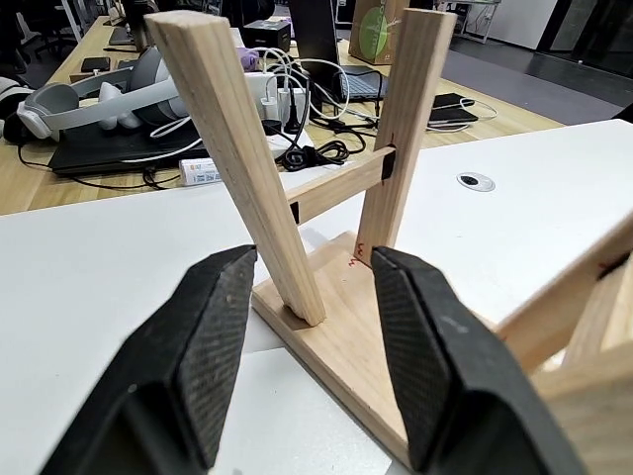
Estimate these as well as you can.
<question>What's the extra depth of the spot at (x=80, y=262) beyond the spot at (x=398, y=257)?</question>
<answer>Around 0.244 metres deeper.</answer>
<question>Guess how far the spot at (x=192, y=194) is from the lens.</question>
<answer>0.431 metres, roughly.</answer>
<question>What's the z-distance of the spot at (x=331, y=433) from the camera?</question>
<answer>Maybe 0.218 metres.</answer>
